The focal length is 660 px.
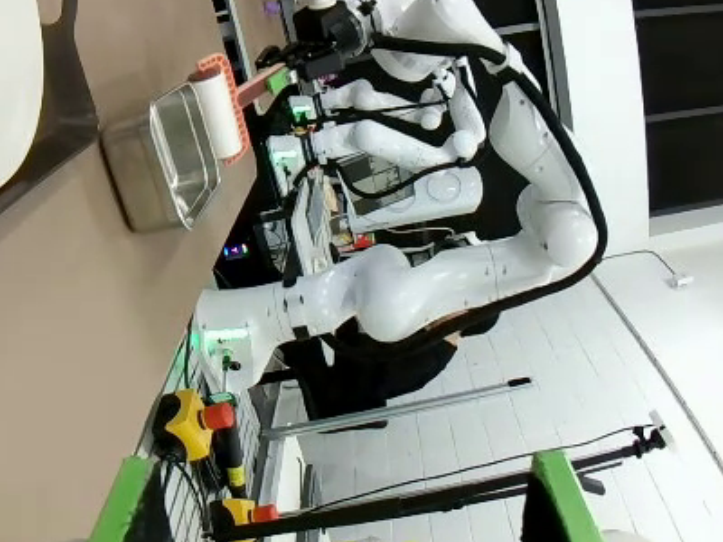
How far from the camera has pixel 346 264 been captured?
1.154 metres

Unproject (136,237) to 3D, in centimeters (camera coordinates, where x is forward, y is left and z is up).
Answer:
(59.9, 21.3, 3.2)

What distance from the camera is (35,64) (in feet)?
1.333

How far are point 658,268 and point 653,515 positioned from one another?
2.348 meters

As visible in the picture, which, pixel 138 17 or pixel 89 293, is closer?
pixel 89 293

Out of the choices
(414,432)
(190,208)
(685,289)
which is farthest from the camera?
(685,289)

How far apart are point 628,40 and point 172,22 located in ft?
14.243

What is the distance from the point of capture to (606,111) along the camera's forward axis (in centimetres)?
455.7

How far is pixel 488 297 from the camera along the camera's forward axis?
107.1 centimetres

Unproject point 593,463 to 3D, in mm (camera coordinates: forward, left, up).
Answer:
(849, -324, -265)

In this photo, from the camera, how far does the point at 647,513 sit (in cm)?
284.9

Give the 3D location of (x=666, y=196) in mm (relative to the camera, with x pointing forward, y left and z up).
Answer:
(4908, -2460, 613)

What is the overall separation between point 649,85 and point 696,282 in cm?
151.1

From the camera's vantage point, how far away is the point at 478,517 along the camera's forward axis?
3.135 m

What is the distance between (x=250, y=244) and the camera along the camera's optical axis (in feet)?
10.271

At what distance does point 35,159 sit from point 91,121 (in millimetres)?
81

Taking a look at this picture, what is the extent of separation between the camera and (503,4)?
4.464 meters

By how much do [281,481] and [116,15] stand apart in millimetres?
976

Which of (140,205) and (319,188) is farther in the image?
(319,188)

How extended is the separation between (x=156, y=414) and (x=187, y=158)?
384 millimetres

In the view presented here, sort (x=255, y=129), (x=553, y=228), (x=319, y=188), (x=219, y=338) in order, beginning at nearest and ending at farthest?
1. (x=553, y=228)
2. (x=219, y=338)
3. (x=255, y=129)
4. (x=319, y=188)

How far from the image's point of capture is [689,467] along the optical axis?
9.849 feet

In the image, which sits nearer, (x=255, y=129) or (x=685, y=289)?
(x=255, y=129)
